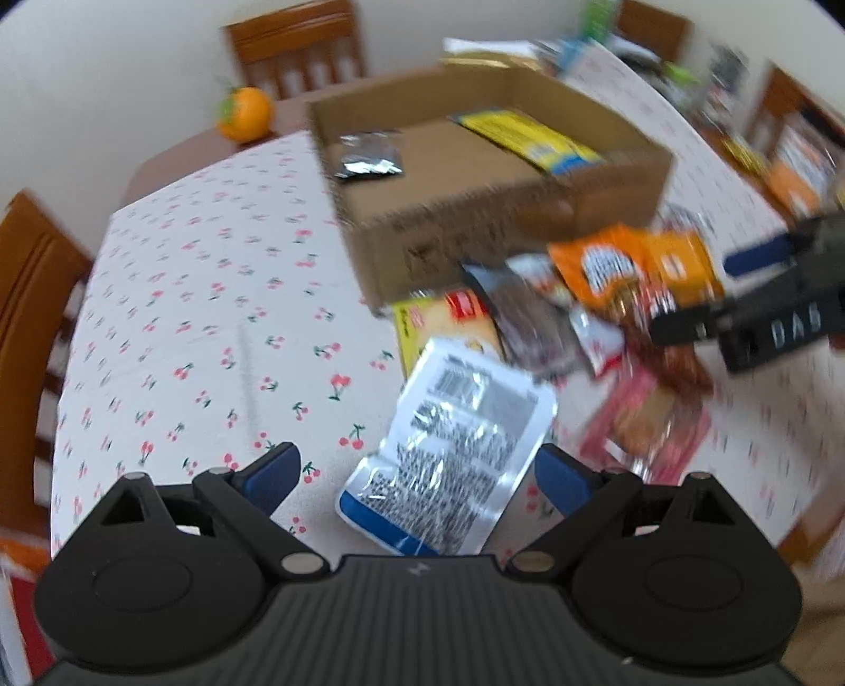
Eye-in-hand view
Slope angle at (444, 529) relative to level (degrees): 19°
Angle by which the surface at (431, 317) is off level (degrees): 1°
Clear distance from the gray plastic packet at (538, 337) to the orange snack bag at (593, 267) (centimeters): 1.5 cm
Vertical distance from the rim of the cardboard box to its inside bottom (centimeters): 6.4 cm
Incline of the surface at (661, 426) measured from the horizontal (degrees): 2°
